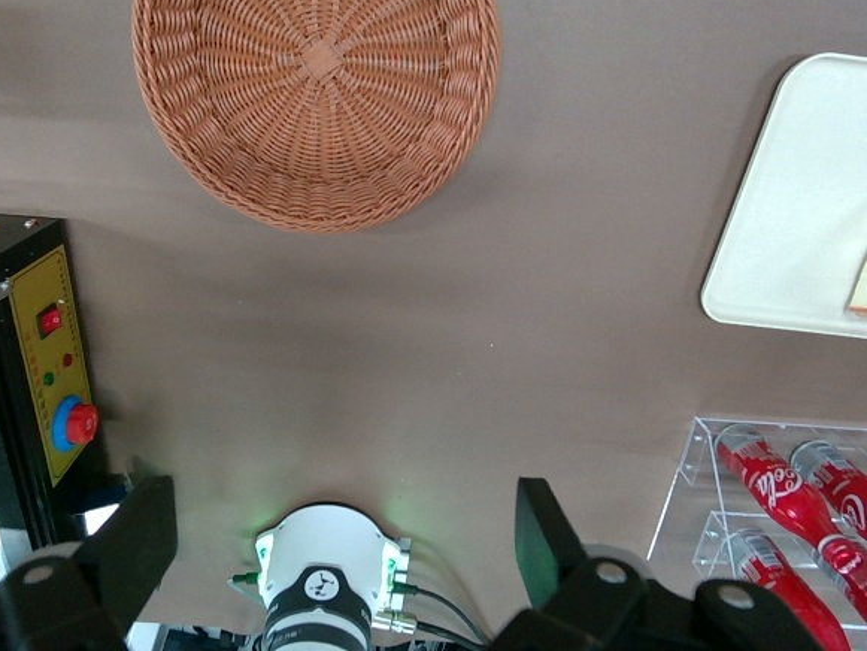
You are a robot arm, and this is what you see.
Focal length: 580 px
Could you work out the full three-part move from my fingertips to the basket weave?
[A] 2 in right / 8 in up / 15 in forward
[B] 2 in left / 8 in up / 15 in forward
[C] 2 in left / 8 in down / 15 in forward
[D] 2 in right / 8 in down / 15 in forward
[B] 2 in left / 8 in up / 15 in forward
